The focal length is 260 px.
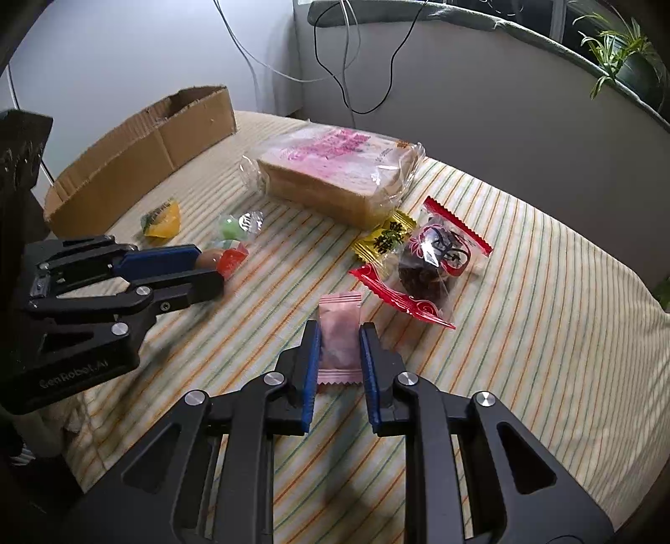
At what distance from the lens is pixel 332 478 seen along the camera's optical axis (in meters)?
0.087

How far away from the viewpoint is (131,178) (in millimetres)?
188

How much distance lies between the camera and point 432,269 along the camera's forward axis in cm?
11.6

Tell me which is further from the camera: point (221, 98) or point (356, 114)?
point (356, 114)

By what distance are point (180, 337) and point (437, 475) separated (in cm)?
14.5

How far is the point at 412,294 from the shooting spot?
118 mm

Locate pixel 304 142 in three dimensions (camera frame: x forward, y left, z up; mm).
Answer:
(184, 25, 95)

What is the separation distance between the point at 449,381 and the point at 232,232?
0.524 ft

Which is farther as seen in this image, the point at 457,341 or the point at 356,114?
the point at 356,114

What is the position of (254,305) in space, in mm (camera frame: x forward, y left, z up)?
(142, 47, -24)

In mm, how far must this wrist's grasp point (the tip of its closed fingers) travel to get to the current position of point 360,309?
19

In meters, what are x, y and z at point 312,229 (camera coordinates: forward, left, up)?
(0.173, 0.016, 0.024)

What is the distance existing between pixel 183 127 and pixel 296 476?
0.309m

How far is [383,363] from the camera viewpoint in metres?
0.089

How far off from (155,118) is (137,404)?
1.321ft

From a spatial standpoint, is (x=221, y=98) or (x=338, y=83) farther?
(x=338, y=83)

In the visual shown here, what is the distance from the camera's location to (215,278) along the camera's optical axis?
0.131m

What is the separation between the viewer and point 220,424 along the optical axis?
62 millimetres

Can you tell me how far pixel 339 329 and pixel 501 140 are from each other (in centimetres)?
52.7

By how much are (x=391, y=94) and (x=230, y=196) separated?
0.472 m

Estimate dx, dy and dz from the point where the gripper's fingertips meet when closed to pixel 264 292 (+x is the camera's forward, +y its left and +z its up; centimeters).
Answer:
(1.8, 4.3, 2.0)

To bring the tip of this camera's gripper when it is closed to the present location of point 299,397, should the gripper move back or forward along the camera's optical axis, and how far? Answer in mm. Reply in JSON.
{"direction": "back", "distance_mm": 56}

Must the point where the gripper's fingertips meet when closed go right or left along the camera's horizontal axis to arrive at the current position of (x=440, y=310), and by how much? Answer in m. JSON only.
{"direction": "right", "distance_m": 0.049}

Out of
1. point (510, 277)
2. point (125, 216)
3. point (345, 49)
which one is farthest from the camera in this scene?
point (345, 49)

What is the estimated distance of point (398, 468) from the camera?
88 millimetres

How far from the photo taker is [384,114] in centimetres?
52.5

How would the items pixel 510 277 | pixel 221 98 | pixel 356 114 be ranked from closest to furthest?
1. pixel 510 277
2. pixel 221 98
3. pixel 356 114
